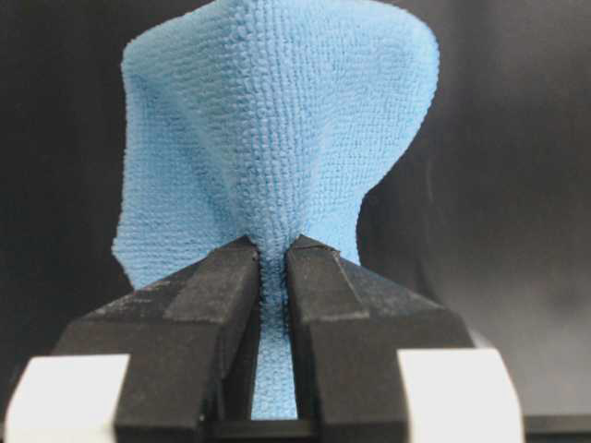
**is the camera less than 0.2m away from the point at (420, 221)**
No.

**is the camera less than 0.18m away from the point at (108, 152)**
No.

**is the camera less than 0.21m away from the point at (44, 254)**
No.

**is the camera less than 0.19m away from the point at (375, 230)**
No.

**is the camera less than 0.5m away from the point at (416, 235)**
Yes.

